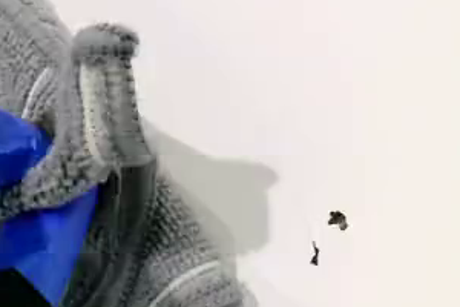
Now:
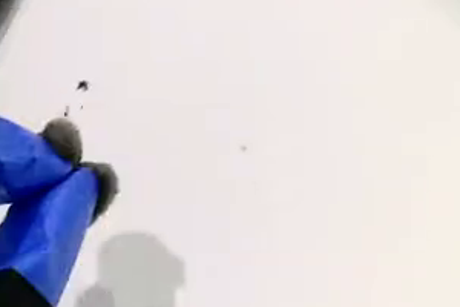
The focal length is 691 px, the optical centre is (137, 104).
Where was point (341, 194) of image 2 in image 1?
out of view
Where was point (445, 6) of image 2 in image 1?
out of view
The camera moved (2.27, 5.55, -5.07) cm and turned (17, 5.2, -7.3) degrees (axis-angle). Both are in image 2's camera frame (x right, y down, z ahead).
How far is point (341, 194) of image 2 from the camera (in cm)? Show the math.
In image 1: out of view, so can't triangulate
Depth by eye ≈ 15.4 cm
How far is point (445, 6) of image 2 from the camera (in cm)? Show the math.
In image 1: out of view, so can't triangulate
Depth by eye ≈ 15.9 cm
